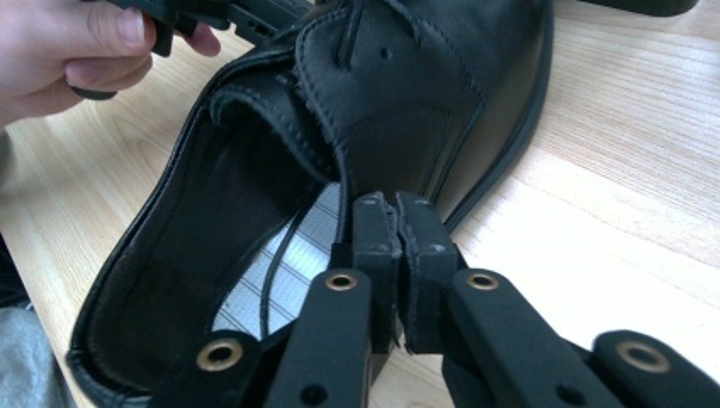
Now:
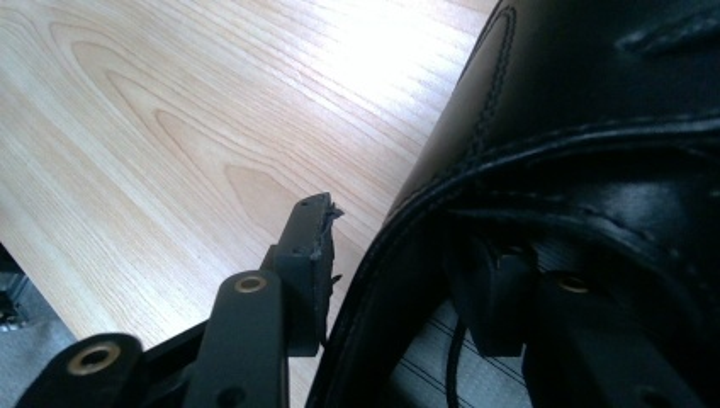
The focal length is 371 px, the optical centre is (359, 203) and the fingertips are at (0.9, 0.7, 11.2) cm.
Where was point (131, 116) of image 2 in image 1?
[121, 144]
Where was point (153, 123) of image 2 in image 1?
[134, 148]
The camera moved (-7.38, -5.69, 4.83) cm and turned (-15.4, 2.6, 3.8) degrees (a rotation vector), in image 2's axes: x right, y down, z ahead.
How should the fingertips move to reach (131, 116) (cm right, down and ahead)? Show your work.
Match in image 1: (121, 144)
Lens distortion: small
Without the rotation = (121, 144) rotated by (15.4, -2.6, -3.8) degrees = (69, 50)
Shift in y = 50 - 116 = -66 px
Pixels from centre = 50 - 203 = -153 px
Depth = (focal length * move down - pixels from centre * move ahead) / shift = (371 * (-5.69) - (-153) * 4.83) / (-66) = (-2110.99 - (-738.99)) / (-66) = -1372 / (-66) = 20.8 cm
Right of the camera = (x - centre x) * depth / focal length = (131 - 359) * 20.8 / 371 = -12.8 cm
Down from the camera = (y - centre y) * depth / focal length = (116 - 203) * 20.8 / 371 = -4.9 cm
From the fingertips = (right, down, depth) - fingertips = (-12.8, -4.9, 20.8) - (0.9, 0.7, 11.2) = (-13.7, -5.6, 9.6) cm
Is that point where the fingertips would close? no
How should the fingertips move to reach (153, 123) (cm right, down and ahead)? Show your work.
Match in image 1: (134, 148)
Lens distortion: small
Without the rotation = (134, 148) rotated by (15.4, -2.6, -3.8) degrees = (85, 54)
Shift in y = 54 - 123 = -69 px
Pixels from centre = 54 - 203 = -149 px
Depth = (focal length * move down - pixels from centre * move ahead) / shift = (371 * (-5.69) - (-149) * 4.83) / (-69) = (-2110.99 - (-719.67)) / (-69) = -1391.32 / (-69) = 20.2 cm
Right of the camera = (x - centre x) * depth / focal length = (153 - 359) * 20.2 / 371 = -11.2 cm
Down from the camera = (y - centre y) * depth / focal length = (123 - 203) * 20.2 / 371 = -4.4 cm
From the fingertips = (right, down, depth) - fingertips = (-11.2, -4.4, 20.2) - (0.9, 0.7, 11.2) = (-12.1, -5.1, 9.0) cm
Is that point where the fingertips would close? no
